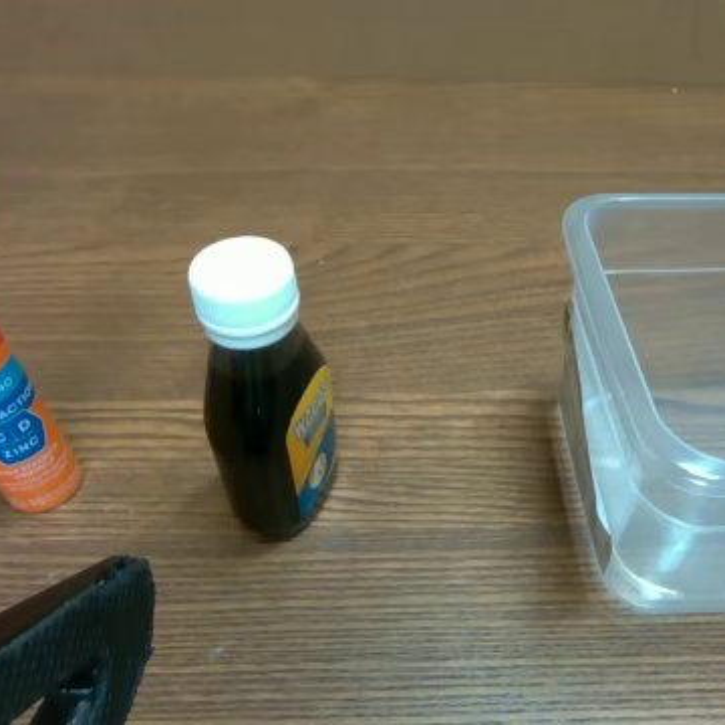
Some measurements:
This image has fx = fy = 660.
If this image were displayed mirrored, would the white cap seen at (244, 288) show up on the right or left half? right
Pushing the white cap seen at (244, 288) from its left side in the image, would it travel toward the middle or the edge of the photo? the middle
